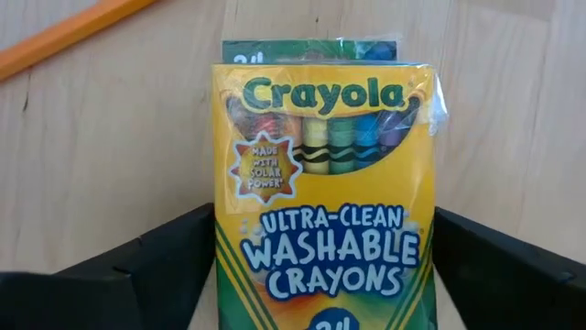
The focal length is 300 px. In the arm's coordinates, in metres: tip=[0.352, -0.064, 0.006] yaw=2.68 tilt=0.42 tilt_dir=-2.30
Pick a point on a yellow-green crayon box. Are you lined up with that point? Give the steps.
Yellow-green crayon box: at (324, 183)
Going straight down, the gripper lands at: (323, 219)
Error right in the picture ≈ -0.005 m
Error up in the picture ≈ 0.013 m
Picture right, in the arm's axes = (cos(yaw), sin(yaw)) = (cos(2.68), sin(2.68)) = (-0.895, 0.445)
Picture up, in the arm's axes = (-sin(yaw), cos(yaw)) = (-0.445, -0.895)
Move = error right × picture right + error up × picture up = -0.005 × (-0.895, 0.445) + 0.013 × (-0.445, -0.895) = (-0.001, -0.014) m
Goal = tip + move = (0.352, -0.064) + (-0.001, -0.014) = (0.351, -0.078) m
Distance to move = √((-0.001)² + (-0.014)²) = 0.014 m
Lined up (within 0.02 m)? 0.014 < 0.02, so yes
